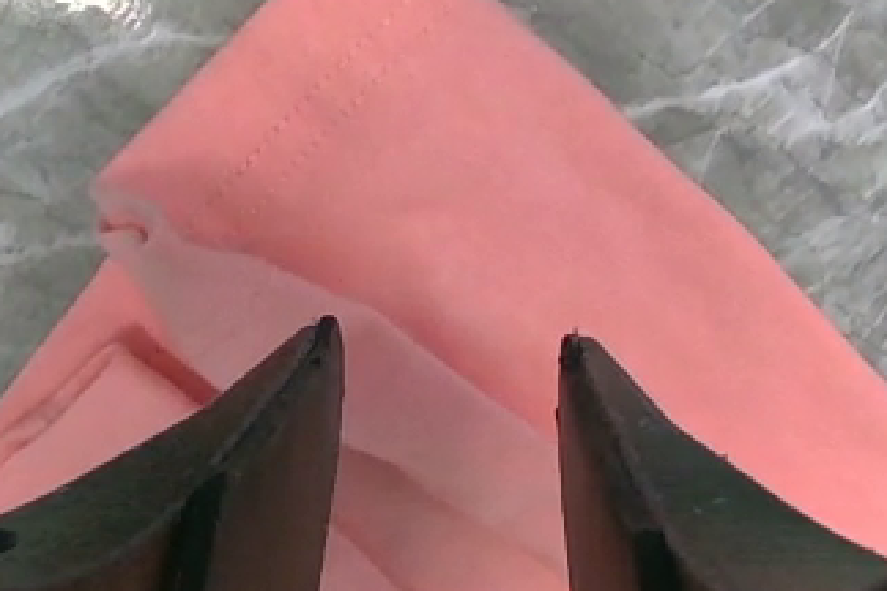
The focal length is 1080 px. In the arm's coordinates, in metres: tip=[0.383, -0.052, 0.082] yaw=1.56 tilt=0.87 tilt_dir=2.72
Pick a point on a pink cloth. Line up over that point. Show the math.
Pink cloth: pixel (390, 165)
Going straight down, the gripper lands at: (325, 291)
Error right in the picture ~ 0.012 m
Error up in the picture ~ 0.023 m
Picture right, in the arm's axes = (cos(yaw), sin(yaw)) = (cos(1.56), sin(1.56)) = (0.011, 1.000)
Picture up, in the arm's axes = (-sin(yaw), cos(yaw)) = (-1.000, 0.011)
Move = error right * picture right + error up * picture up = 0.012 * (0.011, 1.000) + 0.023 * (-1.000, 0.011) = (-0.023, 0.012) m
Target = tip + move = (0.383, -0.052) + (-0.023, 0.012) = (0.360, -0.040) m
Distance to move = sqrt((-0.023)**2 + 0.012**2) = 0.026 m
Lined up already (within 0.02 m)? 0.026 >= 0.02, so no
